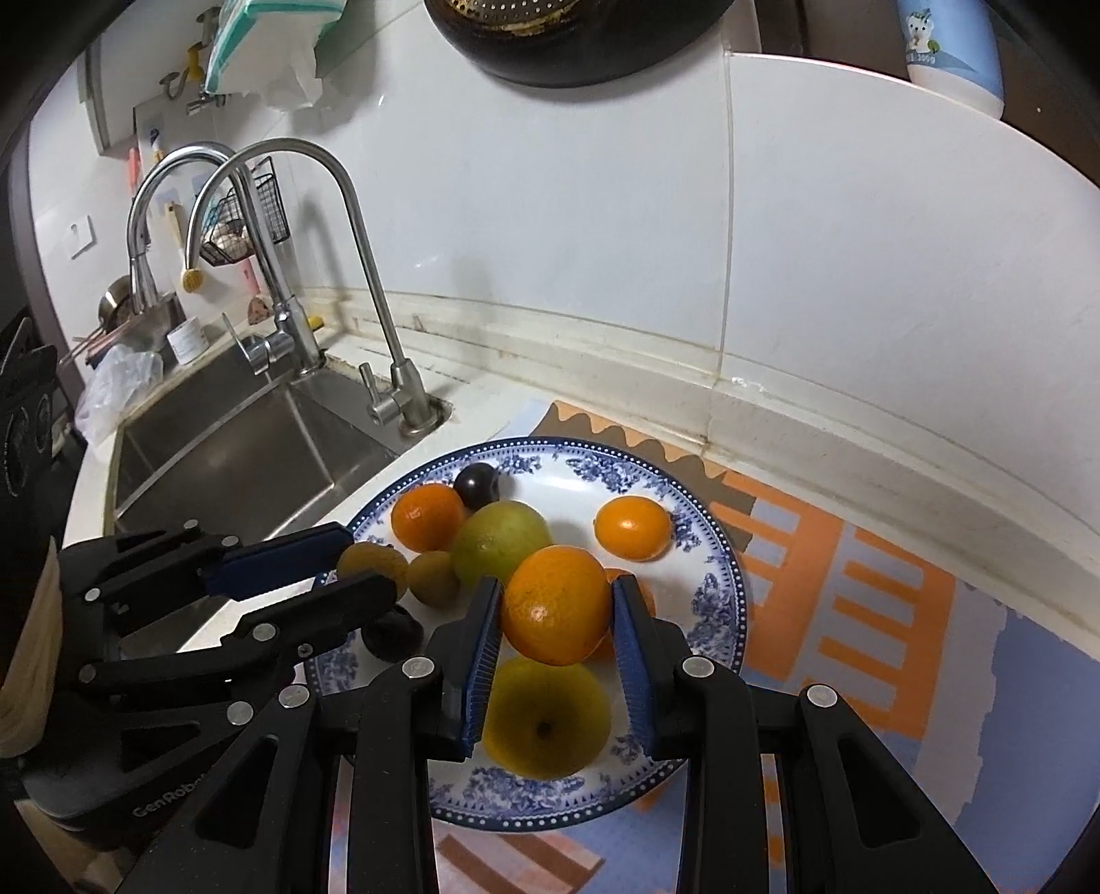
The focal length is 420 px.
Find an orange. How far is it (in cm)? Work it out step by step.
Location: (557, 606)
Edges: (553, 665), (561, 545)
Apparent size = sqrt((561 - 553)**2 + (665 - 545)**2) = 120 px
True size ~ 3.3 cm
Depth = focal length * true size / apparent size = 420 * 3.3 / 120 = 11.6 cm
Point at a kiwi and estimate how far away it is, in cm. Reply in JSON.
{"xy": [372, 564], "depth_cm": 13.5}
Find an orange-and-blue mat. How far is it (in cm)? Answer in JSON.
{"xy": [860, 606], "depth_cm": 16.8}
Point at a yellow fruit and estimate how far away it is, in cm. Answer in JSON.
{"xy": [547, 719], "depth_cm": 11.8}
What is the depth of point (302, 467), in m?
0.452
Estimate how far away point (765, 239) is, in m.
0.178
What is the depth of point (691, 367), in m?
0.258
